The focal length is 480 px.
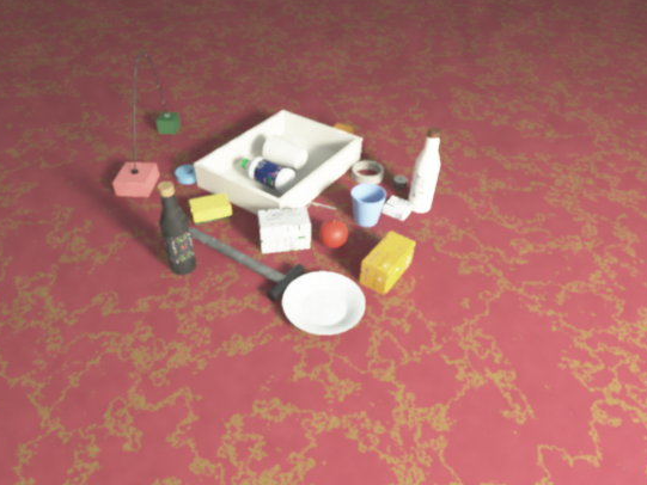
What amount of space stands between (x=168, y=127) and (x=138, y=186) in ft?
1.14

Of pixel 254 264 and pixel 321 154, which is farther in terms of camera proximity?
pixel 321 154

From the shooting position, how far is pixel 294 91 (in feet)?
6.01

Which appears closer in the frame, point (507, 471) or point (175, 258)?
point (507, 471)

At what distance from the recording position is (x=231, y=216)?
1250mm

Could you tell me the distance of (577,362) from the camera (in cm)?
95.4

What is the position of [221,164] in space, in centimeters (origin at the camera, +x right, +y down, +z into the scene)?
(-29.8, -23.0, 138.3)

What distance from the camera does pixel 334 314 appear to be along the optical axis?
1014mm

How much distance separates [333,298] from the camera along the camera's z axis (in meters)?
1.05

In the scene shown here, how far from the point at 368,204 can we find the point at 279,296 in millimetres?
330

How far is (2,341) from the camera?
36.90 inches

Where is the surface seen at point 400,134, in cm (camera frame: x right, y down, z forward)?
(25.7, -36.5, 160.7)

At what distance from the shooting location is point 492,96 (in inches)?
72.82

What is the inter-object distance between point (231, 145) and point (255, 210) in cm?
25.4

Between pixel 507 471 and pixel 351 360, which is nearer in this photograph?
pixel 507 471

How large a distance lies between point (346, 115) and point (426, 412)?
3.725ft

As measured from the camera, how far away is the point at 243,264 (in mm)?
1106

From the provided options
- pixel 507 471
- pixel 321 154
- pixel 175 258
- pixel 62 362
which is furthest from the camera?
pixel 321 154

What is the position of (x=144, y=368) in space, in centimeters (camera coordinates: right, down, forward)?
(-34.4, 24.2, 90.4)

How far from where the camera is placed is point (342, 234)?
1.14 m

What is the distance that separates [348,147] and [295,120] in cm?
24.3

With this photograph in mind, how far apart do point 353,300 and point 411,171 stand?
56.7cm

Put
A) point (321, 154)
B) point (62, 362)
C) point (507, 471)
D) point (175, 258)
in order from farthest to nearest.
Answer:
point (321, 154), point (175, 258), point (62, 362), point (507, 471)
